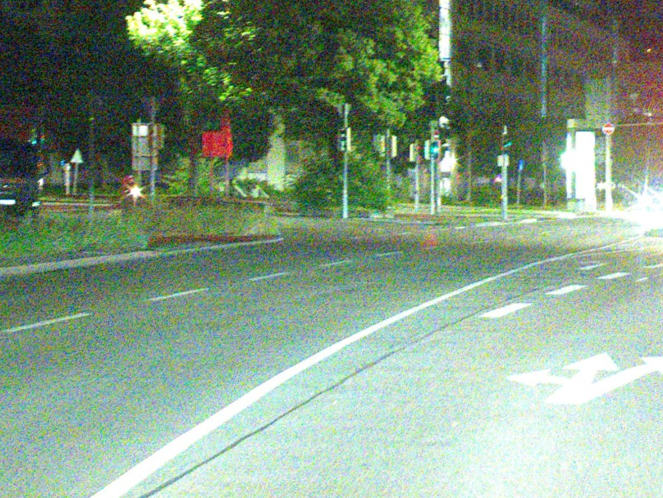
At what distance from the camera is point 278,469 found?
477 inches

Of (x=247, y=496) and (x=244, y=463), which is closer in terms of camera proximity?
(x=247, y=496)

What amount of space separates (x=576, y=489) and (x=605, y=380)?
21.1 feet

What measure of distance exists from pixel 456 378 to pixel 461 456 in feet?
16.7

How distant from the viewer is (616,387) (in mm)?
17254

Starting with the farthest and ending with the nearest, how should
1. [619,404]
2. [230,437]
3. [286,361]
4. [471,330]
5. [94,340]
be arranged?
[471,330], [94,340], [286,361], [619,404], [230,437]

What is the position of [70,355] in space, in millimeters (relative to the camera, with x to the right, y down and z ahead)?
(-2236, 907, 19231)

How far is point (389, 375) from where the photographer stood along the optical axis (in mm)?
18008

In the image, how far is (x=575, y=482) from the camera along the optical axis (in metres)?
11.7

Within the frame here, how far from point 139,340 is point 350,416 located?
650 centimetres

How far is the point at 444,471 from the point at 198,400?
382 cm

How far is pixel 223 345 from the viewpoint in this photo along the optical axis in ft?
67.5

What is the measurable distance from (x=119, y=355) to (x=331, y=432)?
5696 mm

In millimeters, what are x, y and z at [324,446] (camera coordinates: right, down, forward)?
(-40, 1160, 13186)

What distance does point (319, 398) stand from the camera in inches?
629

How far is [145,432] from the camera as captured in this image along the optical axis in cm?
1369

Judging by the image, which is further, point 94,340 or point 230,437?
point 94,340

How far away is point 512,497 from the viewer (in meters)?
11.1

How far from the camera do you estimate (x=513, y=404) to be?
15765 millimetres

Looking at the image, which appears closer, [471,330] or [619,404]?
[619,404]

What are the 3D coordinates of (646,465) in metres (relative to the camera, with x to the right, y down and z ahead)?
(1.76, 1.20, 12.38)

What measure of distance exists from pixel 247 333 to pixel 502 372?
4553mm

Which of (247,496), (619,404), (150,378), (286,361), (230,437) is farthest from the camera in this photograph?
(286,361)
